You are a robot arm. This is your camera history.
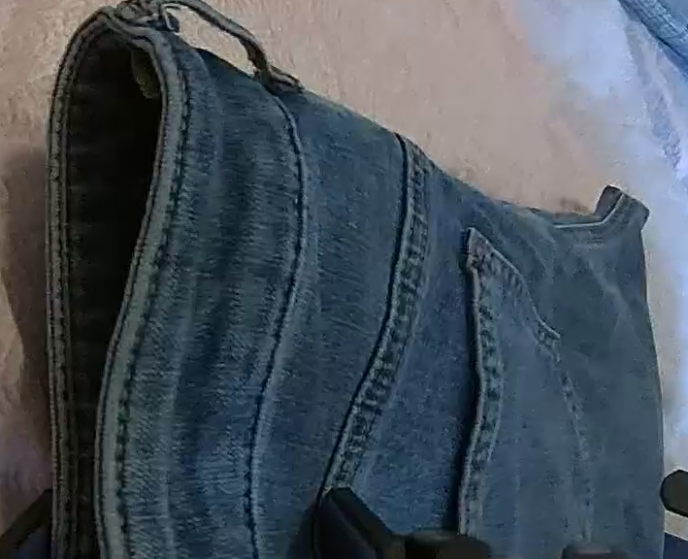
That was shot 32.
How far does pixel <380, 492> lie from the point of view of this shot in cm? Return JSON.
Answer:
{"value_cm": 16.3}
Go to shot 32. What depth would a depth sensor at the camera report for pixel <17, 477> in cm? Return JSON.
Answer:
{"value_cm": 13.8}
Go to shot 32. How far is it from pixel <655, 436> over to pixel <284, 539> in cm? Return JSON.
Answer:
{"value_cm": 27.0}
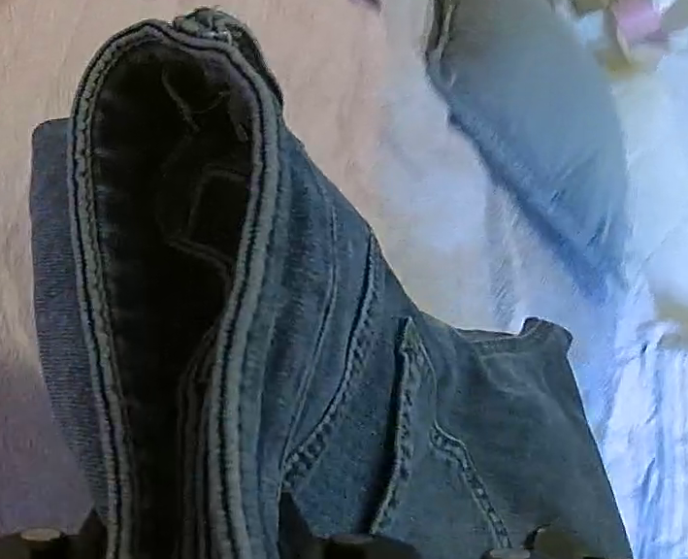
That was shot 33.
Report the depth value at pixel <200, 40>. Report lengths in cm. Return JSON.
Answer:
{"value_cm": 12.0}
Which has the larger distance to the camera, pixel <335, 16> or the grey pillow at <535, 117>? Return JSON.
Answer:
{"value": "grey pillow at <535, 117>"}
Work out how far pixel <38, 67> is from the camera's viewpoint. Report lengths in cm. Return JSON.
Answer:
{"value_cm": 33.1}
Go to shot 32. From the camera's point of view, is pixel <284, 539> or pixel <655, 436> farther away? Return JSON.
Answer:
{"value": "pixel <655, 436>"}
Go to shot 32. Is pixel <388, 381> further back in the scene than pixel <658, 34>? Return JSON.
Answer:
{"value": false}
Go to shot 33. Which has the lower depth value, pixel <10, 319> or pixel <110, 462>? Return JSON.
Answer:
{"value": "pixel <110, 462>"}
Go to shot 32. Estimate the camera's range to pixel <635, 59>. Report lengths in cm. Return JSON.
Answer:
{"value_cm": 69.5}
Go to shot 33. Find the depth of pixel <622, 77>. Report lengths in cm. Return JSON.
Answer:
{"value_cm": 163.8}
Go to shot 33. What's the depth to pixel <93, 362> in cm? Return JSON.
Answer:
{"value_cm": 11.1}
